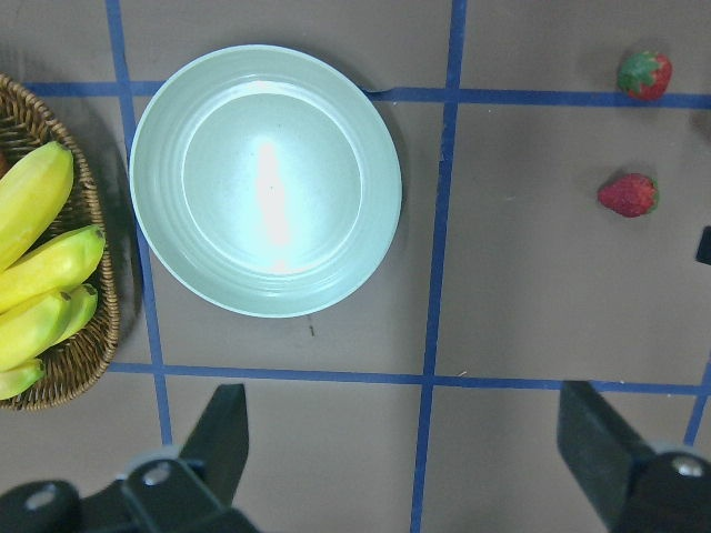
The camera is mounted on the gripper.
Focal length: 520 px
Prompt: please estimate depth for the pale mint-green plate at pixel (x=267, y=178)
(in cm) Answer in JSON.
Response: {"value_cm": 38.9}

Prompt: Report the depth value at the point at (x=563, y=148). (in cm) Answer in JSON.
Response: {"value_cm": 38.1}

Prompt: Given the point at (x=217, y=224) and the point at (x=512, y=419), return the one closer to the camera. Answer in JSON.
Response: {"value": "point at (x=217, y=224)"}

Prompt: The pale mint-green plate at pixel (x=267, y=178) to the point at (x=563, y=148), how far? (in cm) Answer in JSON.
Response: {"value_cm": 22.0}

